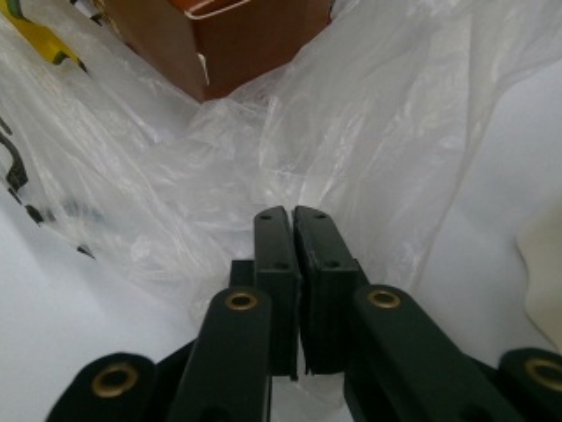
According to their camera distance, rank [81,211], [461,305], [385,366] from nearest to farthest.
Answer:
[385,366] → [81,211] → [461,305]

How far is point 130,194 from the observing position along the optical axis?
0.333ft

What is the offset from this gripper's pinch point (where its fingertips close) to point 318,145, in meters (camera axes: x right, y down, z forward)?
(0.010, -0.027, 0.008)

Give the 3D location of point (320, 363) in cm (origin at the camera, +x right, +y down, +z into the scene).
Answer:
(0.7, 2.9, 7.3)

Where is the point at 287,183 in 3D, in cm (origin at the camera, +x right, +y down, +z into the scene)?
(0.2, -0.8, 11.2)

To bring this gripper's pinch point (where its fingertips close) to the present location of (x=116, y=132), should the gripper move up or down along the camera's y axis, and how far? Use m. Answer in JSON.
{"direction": "up", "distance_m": 0.030}

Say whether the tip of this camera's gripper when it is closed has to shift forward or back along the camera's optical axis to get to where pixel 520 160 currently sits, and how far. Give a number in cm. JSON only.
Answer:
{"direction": "forward", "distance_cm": 2.8}

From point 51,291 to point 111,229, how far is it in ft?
0.10

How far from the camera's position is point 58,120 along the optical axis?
0.345ft

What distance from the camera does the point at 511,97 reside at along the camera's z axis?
14.8cm

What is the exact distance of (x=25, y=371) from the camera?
0.10 meters

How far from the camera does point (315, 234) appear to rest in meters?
0.09

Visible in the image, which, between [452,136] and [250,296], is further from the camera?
[452,136]

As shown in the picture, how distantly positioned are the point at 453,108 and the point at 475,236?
4.5cm

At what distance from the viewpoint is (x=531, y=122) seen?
0.484 ft

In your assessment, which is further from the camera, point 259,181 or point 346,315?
point 259,181

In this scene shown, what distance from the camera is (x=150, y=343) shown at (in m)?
0.10

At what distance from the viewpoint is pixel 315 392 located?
84mm

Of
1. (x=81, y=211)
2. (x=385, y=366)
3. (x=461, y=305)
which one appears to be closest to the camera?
(x=385, y=366)

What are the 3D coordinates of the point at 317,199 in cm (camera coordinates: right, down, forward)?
(1.0, -0.3, 10.9)

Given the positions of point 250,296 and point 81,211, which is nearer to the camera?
point 250,296

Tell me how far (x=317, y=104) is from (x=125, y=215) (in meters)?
0.07

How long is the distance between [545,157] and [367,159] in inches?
2.81

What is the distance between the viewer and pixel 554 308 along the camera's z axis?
0.11m

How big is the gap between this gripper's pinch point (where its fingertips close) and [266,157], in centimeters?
2.4

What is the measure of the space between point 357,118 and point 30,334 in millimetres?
118
